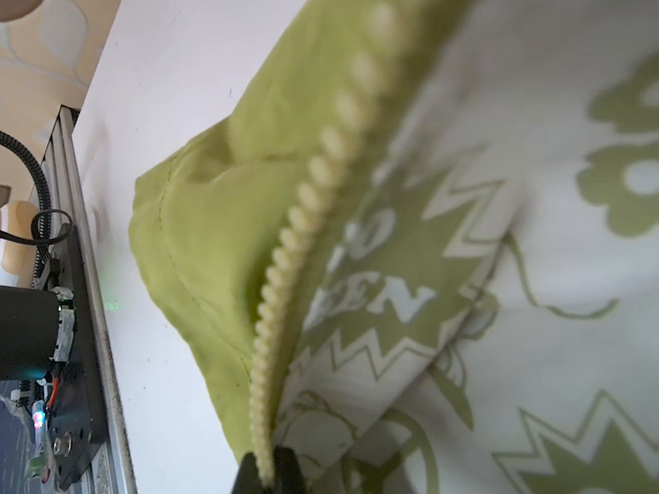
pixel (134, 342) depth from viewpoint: 21.3 cm
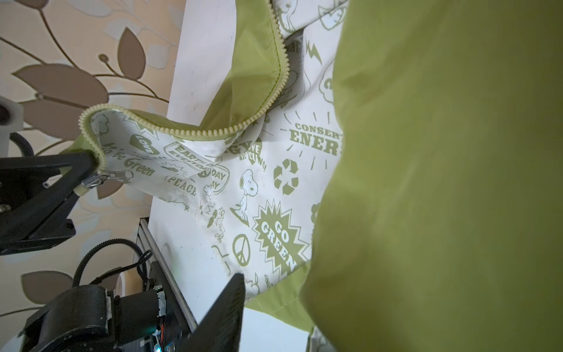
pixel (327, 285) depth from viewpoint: 12.4 cm
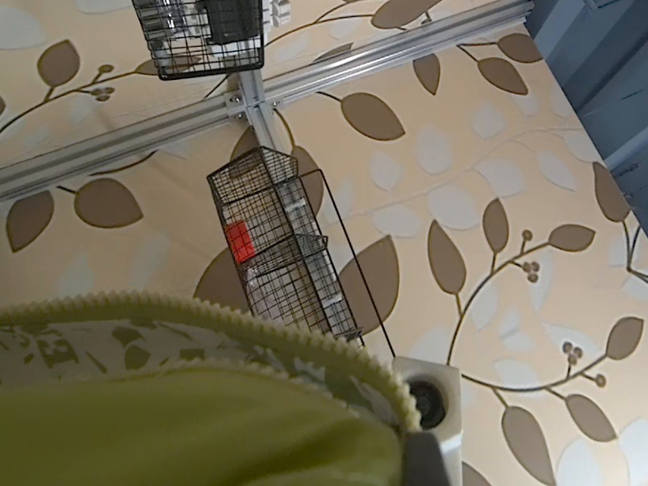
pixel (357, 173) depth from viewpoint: 86.6 cm
